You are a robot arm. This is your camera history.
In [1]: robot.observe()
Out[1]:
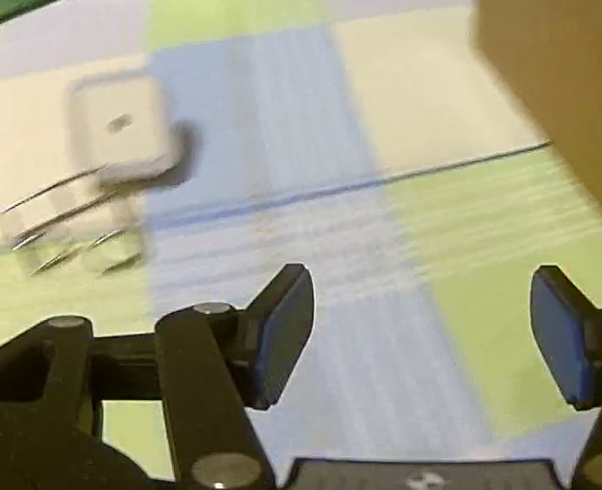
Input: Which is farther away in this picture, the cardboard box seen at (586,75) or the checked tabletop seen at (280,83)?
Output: checked tabletop
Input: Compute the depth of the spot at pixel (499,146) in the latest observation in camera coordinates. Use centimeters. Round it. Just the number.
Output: 41
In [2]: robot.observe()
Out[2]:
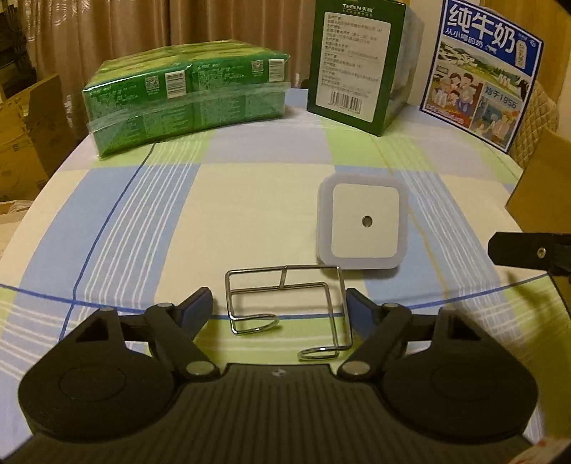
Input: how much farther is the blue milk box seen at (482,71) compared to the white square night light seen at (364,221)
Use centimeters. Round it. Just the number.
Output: 16
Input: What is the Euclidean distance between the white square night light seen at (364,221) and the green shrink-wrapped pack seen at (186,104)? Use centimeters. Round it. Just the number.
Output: 25
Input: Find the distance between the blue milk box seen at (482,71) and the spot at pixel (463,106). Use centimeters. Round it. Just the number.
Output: 9
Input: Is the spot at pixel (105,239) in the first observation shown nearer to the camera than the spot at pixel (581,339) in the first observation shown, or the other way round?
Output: spot at pixel (581,339) in the first observation shown
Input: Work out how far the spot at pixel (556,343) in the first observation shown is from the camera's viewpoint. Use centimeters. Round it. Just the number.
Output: 11
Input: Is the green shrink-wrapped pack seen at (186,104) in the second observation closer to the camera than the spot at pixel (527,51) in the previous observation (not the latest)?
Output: Yes.
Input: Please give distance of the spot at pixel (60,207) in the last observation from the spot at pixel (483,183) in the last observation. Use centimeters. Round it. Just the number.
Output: 54
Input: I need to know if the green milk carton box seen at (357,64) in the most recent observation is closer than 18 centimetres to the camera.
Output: No.
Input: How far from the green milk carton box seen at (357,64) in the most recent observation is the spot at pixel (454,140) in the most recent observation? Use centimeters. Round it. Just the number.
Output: 24
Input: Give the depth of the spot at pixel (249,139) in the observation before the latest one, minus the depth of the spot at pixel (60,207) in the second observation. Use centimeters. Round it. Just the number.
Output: 21
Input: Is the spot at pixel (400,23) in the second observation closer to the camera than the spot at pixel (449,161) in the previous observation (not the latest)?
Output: Yes.
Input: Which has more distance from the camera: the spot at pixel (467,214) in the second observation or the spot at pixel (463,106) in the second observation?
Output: spot at pixel (463,106) in the second observation
